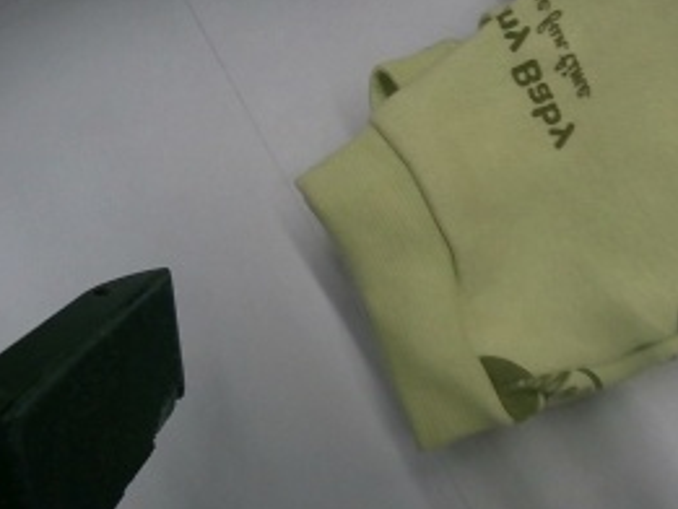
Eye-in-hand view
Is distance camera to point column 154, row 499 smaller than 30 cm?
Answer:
yes
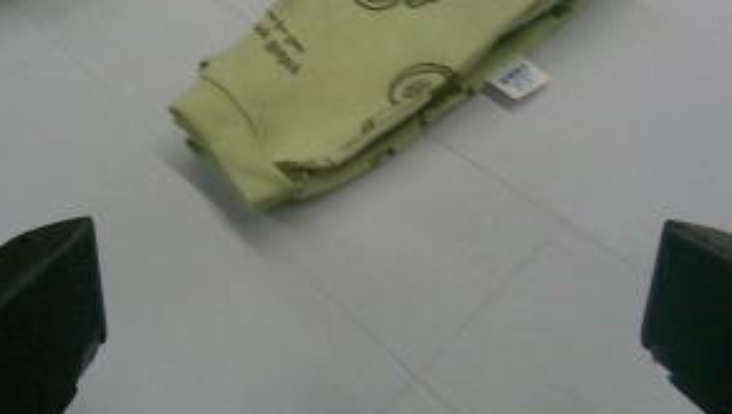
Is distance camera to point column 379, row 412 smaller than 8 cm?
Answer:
no
